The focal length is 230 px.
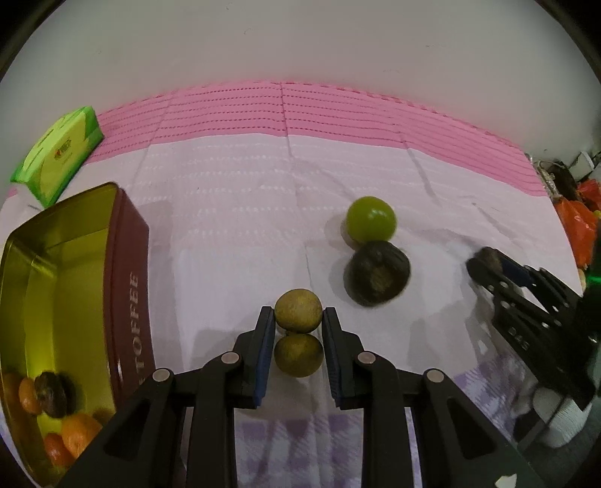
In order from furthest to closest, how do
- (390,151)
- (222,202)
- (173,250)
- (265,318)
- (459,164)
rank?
(459,164) > (390,151) > (222,202) > (173,250) > (265,318)

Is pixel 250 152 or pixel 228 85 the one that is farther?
pixel 228 85

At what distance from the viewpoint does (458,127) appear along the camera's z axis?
30.0 cm

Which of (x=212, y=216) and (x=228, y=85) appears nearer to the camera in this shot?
(x=212, y=216)

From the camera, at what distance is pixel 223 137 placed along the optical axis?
20.6 cm

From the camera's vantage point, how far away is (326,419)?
11.2 centimetres

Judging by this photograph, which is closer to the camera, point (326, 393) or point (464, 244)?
point (326, 393)

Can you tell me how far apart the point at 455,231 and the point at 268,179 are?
0.179 m

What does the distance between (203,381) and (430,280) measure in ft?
0.555

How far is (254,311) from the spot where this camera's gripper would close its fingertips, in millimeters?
28

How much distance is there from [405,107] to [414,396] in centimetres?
38.9

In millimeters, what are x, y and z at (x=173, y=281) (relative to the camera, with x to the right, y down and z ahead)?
(-85, 18, 139)

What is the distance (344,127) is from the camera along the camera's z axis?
23.6cm

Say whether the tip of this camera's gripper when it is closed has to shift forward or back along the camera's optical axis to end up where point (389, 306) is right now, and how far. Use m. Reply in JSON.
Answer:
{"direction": "forward", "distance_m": 0.019}

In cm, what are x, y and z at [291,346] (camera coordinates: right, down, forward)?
(-0.3, 4.4, 10.3)

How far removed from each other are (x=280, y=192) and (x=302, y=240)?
1.86 inches

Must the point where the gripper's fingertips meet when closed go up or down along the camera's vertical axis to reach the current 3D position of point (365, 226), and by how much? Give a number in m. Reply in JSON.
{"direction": "up", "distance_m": 0.053}

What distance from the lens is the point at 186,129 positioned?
211 millimetres

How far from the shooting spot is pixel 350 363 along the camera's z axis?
75 millimetres

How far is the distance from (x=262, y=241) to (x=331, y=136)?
5.82 inches

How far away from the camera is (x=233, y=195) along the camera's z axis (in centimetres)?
17.5

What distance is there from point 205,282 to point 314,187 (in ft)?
0.375

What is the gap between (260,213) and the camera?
17.1 cm

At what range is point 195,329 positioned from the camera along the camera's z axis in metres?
0.128

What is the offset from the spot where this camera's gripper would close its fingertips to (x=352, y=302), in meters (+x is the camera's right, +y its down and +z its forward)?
(0.036, -0.003, 0.018)

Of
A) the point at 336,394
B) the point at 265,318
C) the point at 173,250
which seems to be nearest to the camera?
the point at 336,394

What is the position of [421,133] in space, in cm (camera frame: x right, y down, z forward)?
(17.3, -17.0, 26.1)
